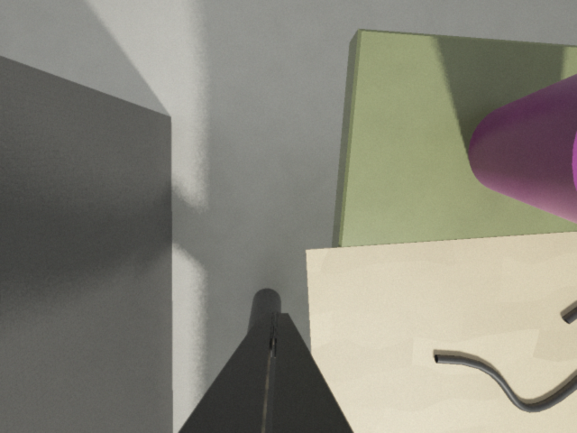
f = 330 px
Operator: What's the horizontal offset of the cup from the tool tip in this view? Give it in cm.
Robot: For the cup: 11.7 cm right.
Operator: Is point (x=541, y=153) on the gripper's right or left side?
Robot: Hmm, right.
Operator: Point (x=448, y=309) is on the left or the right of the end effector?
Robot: For point (x=448, y=309), it's right.
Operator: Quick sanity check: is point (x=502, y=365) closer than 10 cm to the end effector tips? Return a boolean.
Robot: False
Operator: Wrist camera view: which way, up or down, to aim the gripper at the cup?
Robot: Move the hand up.
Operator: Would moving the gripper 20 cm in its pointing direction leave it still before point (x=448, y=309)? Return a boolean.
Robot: False
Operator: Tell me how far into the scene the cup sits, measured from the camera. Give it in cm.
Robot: About 14.8 cm.
